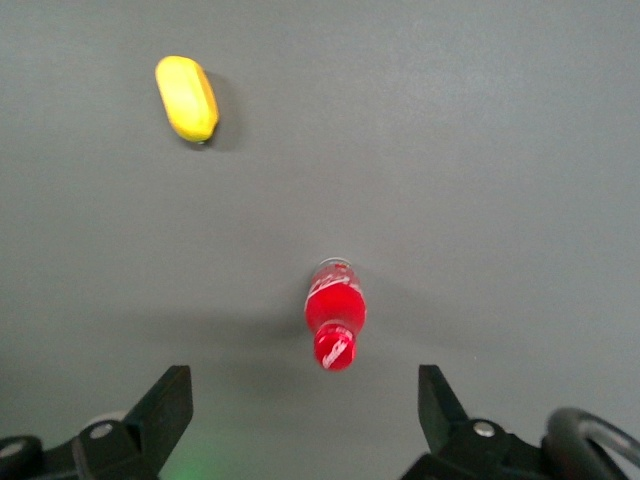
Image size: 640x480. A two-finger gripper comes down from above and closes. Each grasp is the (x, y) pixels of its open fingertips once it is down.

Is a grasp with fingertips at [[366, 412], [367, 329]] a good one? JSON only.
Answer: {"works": false, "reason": "slips"}

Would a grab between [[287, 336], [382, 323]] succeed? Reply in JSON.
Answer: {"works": true}

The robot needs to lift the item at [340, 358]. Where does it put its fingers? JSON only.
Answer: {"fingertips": [[301, 335], [369, 333]]}

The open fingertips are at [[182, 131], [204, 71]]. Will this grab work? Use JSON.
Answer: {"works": false, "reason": "too_narrow"}

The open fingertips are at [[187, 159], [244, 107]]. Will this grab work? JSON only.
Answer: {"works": false, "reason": "slips"}

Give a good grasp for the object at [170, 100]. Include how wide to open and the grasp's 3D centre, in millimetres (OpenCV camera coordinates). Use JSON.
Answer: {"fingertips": [[164, 110], [222, 92]], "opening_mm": 62, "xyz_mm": [-132, -140, 385]}

